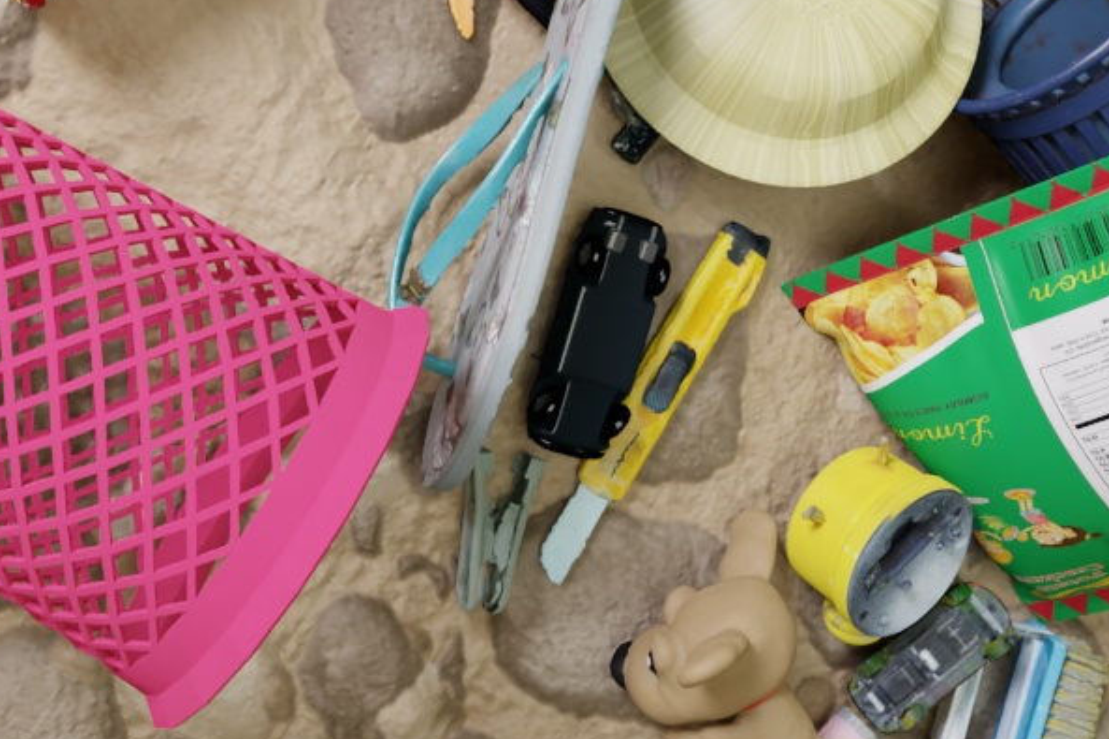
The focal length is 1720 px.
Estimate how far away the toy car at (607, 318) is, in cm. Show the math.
Edges: (633, 213), (561, 454)
Actual size across the view ≈ 11.3 cm
Apparent size = √((633 - 561)² + (454 - 213)²) = 252 px
Depth = focal length × actual size / apparent size = 1720 × 11.3 / 252 = 77.1 cm
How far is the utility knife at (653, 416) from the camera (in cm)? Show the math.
Edges: (755, 234), (543, 571)
Actual size across the view ≈ 18.6 cm
Apparent size = √((755 - 543)² + (571 - 234)²) = 398 px
Depth = focal length × actual size / apparent size = 1720 × 18.6 / 398 = 80.4 cm
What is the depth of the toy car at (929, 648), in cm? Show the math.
Edges: (858, 716), (999, 599)
Actual size across the view ≈ 9.2 cm
Apparent size = √((999 - 858)² + (716 - 599)²) = 183 px
Depth = focal length × actual size / apparent size = 1720 × 9.2 / 183 = 86.5 cm
